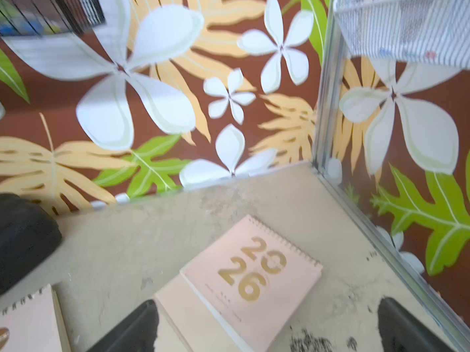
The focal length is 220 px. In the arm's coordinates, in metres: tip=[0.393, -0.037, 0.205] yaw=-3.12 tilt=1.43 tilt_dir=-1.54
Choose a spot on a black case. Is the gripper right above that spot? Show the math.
Black case: pixel (5, 234)
Spot straight below the gripper: below the image
Offset right in the image ≈ -0.356 m
Offset up in the image ≈ 0.156 m
Image right, in the arm's axes = (cos(yaw), sin(yaw)) = (cos(-3.12), sin(-3.12)) = (-1.000, -0.022)
Image up, in the arm's axes = (-sin(yaw), cos(yaw)) = (0.022, -1.000)
Move = offset right × image right + offset up × image up = -0.356 × (-1.000, -0.022) + 0.156 × (0.022, -1.000) = (0.359, -0.148) m
Target = tip + move = (0.393, -0.037) + (0.359, -0.148) = (0.752, -0.185) m
Length of the move = √(0.359² + (-0.148)²) = 0.388 m
Lined up (within 0.02 m)? 0.388 ≥ 0.02, so no
